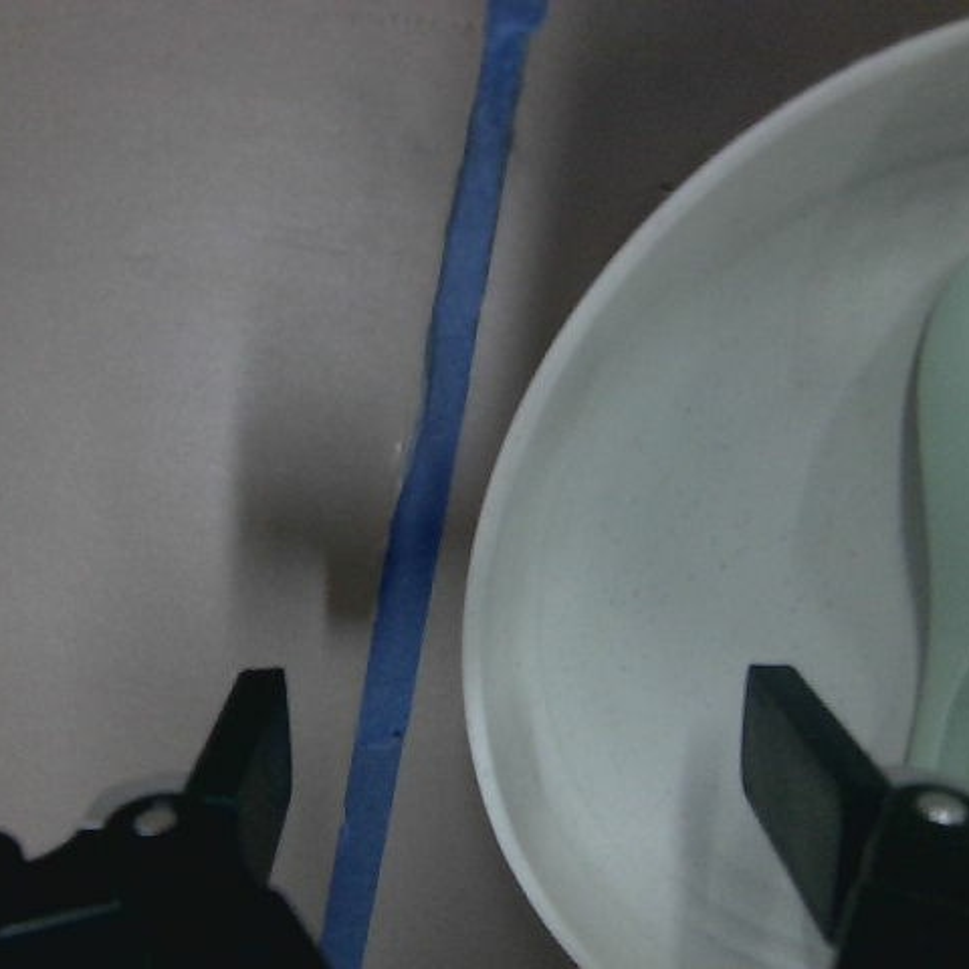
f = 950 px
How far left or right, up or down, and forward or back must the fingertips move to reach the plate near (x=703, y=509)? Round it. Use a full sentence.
4 centimeters to the right, 3 centimeters up and 3 centimeters forward to get there.
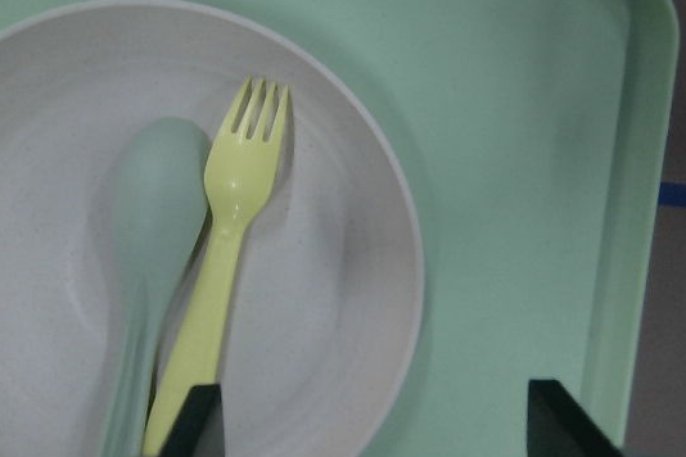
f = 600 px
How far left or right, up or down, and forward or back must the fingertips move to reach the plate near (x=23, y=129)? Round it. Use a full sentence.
13 centimeters to the left, 7 centimeters up and 7 centimeters forward to get there.
